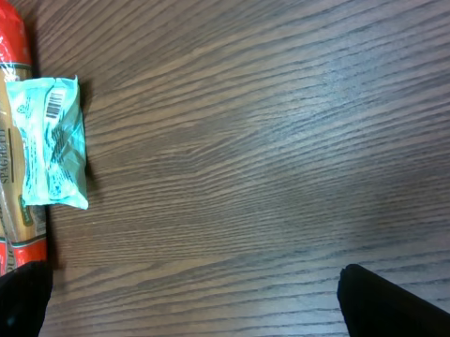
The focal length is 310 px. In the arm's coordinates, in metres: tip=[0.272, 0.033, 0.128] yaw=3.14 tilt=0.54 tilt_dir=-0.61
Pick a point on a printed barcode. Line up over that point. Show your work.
Printed barcode: pixel (57, 95)
Where the gripper would land: (280, 193)
Gap right in the image ≈ -0.199 m
Gap up in the image ≈ 0.076 m
Image right, in the arm's axes = (cos(yaw), sin(yaw)) = (cos(3.14), sin(3.14)) = (-1.000, 0.002)
Image up, in the arm's axes = (-sin(yaw), cos(yaw)) = (-0.002, -1.000)
Move = gap right × image right + gap up × image up = -0.199 × (-1.000, 0.002) + 0.076 × (-0.002, -1.000) = (0.199, -0.076) m
New position = tip + move = (0.272, 0.033) + (0.199, -0.076) = (0.471, -0.043) m
Distance to move = √(0.199² + (-0.076)²) = 0.213 m
Lined up before the move (within 0.02 m)? 0.213 ≥ 0.02, so no
